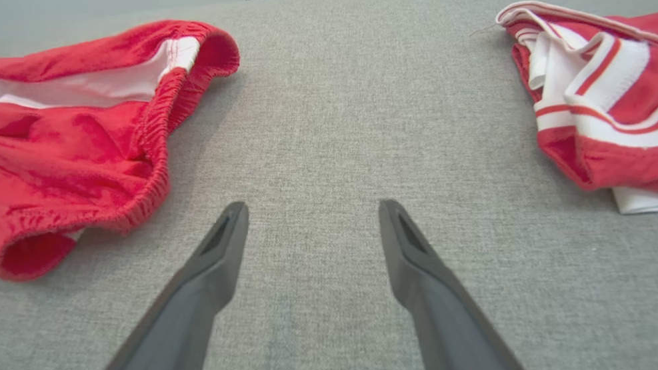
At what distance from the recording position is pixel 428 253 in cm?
8.5

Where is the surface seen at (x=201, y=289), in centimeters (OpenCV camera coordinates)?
(-2.9, 2.4, 7.3)

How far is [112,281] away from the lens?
0.14 m

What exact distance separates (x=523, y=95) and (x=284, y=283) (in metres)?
0.18

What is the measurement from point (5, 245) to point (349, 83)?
0.20m

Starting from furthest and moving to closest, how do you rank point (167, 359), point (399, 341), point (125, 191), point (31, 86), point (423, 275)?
point (31, 86) → point (125, 191) → point (399, 341) → point (423, 275) → point (167, 359)

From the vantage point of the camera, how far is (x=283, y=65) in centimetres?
23.9

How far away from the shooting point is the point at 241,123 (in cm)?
19.8

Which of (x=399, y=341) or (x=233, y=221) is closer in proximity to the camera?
(x=233, y=221)

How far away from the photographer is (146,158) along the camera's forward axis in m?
0.17

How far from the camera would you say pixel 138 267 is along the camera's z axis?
14.4 cm

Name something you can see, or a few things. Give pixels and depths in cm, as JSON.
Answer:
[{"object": "waistband", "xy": [161, 125], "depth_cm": 15.1}]

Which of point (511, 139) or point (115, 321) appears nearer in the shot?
point (115, 321)

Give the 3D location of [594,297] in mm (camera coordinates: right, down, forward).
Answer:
(102, 44, 132)

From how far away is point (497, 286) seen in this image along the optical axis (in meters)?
0.14

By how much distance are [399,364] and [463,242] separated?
0.190 ft

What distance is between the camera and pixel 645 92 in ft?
0.49

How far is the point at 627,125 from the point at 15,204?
286 mm
